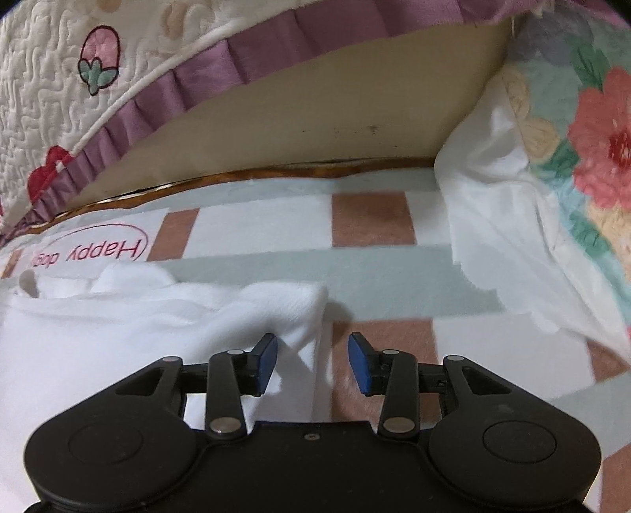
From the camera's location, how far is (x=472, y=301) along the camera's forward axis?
0.189 meters

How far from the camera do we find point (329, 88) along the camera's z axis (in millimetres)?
225

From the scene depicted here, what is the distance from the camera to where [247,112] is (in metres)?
0.246

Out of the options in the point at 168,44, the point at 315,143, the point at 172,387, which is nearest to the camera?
the point at 172,387

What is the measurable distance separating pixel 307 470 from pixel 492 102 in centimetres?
29.1

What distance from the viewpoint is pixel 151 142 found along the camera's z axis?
266 mm

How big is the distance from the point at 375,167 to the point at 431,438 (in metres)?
0.274

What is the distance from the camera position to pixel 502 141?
20.9cm

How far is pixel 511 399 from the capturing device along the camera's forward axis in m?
0.058

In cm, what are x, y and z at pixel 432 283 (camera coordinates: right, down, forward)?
(8.7, 0.7, 20.2)

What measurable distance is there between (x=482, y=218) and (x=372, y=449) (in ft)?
0.763

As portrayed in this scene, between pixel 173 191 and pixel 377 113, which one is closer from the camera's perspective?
pixel 377 113

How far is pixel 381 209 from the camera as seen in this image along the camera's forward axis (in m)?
0.250

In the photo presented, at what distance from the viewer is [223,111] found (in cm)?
24.1

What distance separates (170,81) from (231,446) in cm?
27.8

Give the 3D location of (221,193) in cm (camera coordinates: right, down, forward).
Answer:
(-9.8, -8.6, 29.5)

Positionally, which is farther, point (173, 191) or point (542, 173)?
point (173, 191)

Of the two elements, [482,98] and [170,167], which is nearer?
[482,98]

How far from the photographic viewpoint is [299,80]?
0.712 feet

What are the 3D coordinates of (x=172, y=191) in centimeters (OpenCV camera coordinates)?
(-16.7, -9.8, 31.5)

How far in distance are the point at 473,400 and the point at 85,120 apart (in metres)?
0.401

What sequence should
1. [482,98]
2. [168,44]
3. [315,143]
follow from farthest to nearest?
1. [315,143]
2. [482,98]
3. [168,44]

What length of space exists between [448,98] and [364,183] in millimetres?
121
